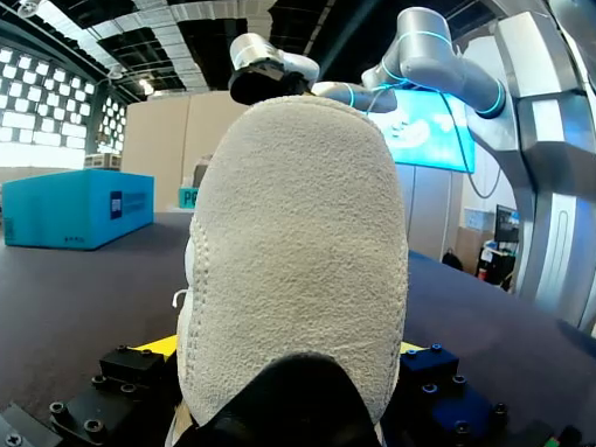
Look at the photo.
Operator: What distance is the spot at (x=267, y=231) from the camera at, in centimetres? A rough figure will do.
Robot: 6 centimetres
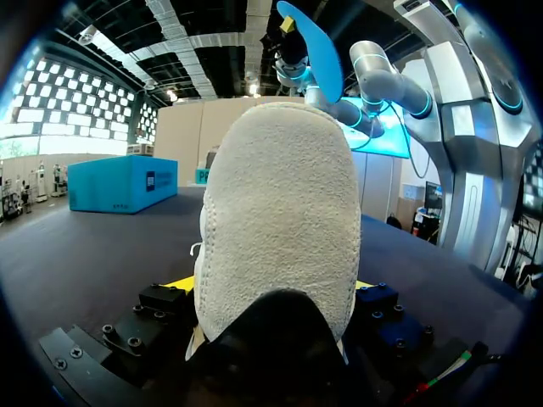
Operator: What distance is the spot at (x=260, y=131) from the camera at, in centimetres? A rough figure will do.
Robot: 6 centimetres
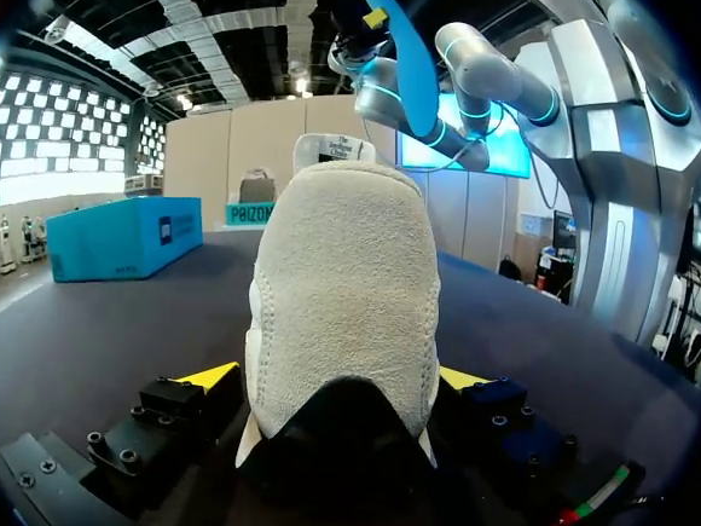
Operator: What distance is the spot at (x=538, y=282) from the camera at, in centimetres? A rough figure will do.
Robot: 199 centimetres
